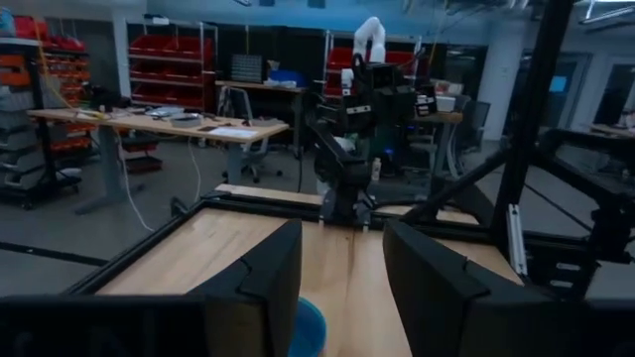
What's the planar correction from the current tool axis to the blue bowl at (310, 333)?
Shift 2.3 cm left and 24.8 cm down.
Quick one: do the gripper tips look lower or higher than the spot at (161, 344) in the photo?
The gripper tips are higher in the photo.
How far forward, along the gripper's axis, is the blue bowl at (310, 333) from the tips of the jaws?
Approx. 20.3 cm.
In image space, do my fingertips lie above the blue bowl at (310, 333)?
Yes.
